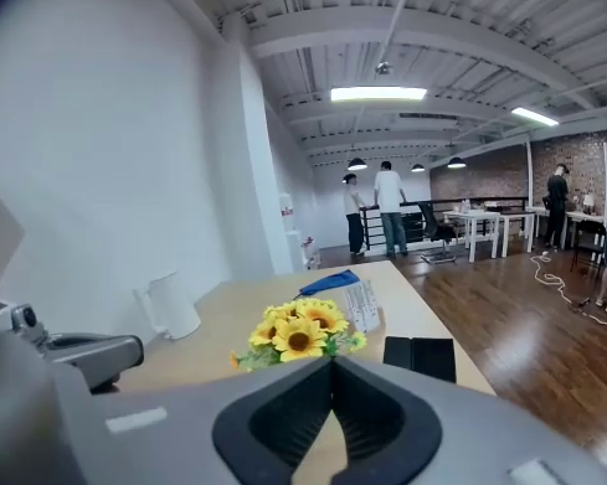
What's the depth of the point located at (418, 356) in this frame?
Approx. 0.22 metres.
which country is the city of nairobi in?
nairobi is in kenya.
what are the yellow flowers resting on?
the light wooden table
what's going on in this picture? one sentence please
a gripper is over a light wooden table with yellow sunflowers, a white pitcher and a few other items on it, in a big room where some people are standing in the background.
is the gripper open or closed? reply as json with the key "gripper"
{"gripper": "open"}
please estimate depth for pixel (361, 182)
Approx. 5.38 metres.
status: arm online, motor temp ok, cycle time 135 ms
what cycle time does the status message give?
the cycle time is 135 ms.
